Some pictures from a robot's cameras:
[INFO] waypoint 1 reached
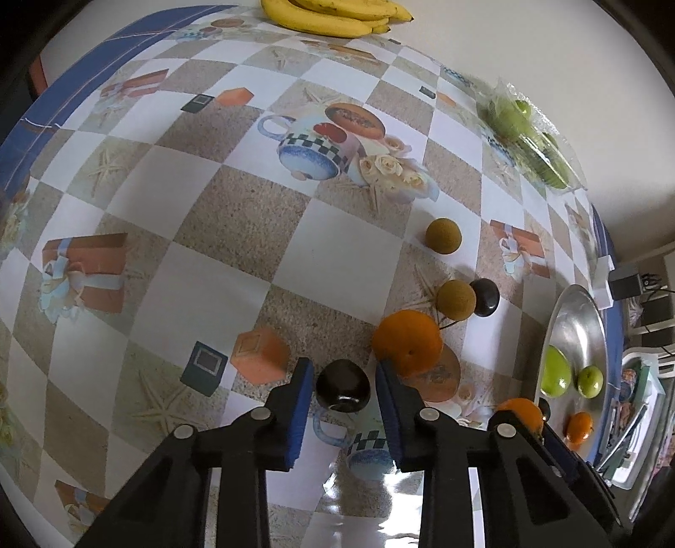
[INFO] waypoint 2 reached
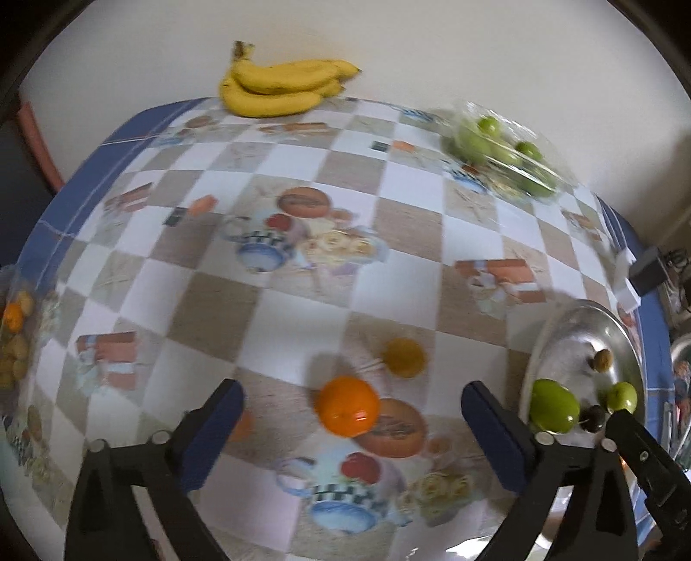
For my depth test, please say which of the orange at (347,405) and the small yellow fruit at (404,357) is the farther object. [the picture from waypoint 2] The small yellow fruit
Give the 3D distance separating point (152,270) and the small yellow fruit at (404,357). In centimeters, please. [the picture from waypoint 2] Approximately 22.6 centimetres
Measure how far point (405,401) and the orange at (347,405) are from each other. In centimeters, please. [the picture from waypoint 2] Approximately 5.1 centimetres
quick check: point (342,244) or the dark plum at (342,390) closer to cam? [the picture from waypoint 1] The dark plum at (342,390)
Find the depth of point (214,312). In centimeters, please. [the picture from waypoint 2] Approximately 18.4 centimetres
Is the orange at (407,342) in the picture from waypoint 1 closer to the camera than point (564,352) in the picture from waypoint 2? Yes
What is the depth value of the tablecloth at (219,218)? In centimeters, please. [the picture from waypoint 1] Approximately 13.6 centimetres
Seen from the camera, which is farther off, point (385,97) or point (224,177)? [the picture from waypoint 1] Point (385,97)
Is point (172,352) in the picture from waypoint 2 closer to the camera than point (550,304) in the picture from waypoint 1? Yes
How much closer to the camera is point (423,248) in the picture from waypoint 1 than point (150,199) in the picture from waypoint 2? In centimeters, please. 5.6 centimetres
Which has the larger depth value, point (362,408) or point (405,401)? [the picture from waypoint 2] Point (405,401)
